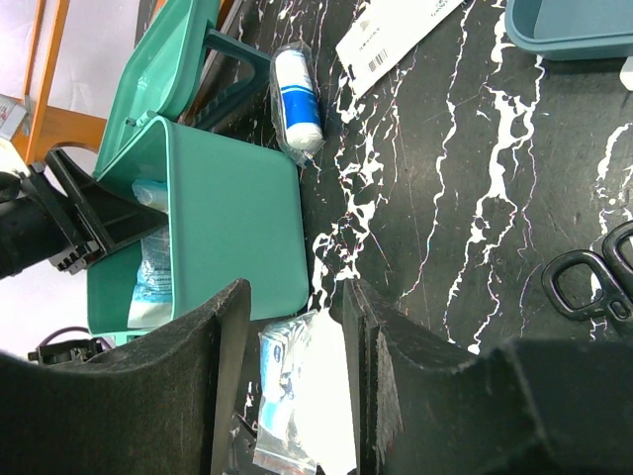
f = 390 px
Q1. For this image, determine the depth of the surface at (145, 56).
A1. about 17.8 inches

Q2. depth from camera for the surface at (363, 88)
A2. about 11.8 inches

Q3. Work out how far the surface at (480, 273) is from the camera's viewpoint.
A3. about 9.1 inches

Q4. Say the depth of the surface at (329, 304).
A4. about 12.6 inches

Q5. Of the surface at (132, 417) and the surface at (54, 216), which is a longer way from the camera?
A5. the surface at (54, 216)

